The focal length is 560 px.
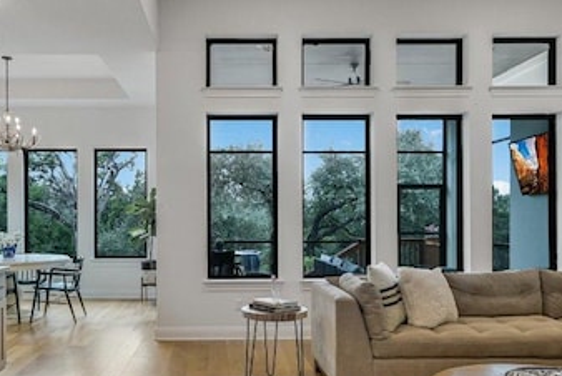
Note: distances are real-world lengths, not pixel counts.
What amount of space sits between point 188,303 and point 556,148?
418cm

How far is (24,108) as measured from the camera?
343 inches

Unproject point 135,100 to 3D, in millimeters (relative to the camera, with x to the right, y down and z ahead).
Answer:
(-2230, -1321, 8463)

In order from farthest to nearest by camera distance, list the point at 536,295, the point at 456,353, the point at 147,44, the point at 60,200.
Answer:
the point at 60,200
the point at 147,44
the point at 536,295
the point at 456,353

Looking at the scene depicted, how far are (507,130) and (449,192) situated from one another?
1087 mm

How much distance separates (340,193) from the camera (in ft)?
20.0

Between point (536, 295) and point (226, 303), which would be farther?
point (226, 303)

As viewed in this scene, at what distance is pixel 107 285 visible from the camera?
869cm

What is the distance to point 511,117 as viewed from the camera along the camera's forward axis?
6.20 meters

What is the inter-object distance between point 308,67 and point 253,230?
71.6 inches

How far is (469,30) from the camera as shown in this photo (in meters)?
6.11

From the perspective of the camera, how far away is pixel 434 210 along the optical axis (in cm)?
622

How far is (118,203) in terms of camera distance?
29.2 feet

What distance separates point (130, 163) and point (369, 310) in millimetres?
6170

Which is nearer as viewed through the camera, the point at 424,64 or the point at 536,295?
the point at 536,295

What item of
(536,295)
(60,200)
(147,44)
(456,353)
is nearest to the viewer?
(456,353)

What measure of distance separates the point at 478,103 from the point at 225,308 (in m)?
3.36

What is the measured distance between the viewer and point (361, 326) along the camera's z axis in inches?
149

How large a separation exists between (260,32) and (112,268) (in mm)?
4759

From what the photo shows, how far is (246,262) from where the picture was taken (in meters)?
5.92

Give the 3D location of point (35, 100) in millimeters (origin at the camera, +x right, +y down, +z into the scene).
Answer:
(-3742, -1326, 8317)

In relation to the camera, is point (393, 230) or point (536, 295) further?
point (393, 230)

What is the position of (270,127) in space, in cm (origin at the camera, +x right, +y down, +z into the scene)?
(-13, -64, 609)
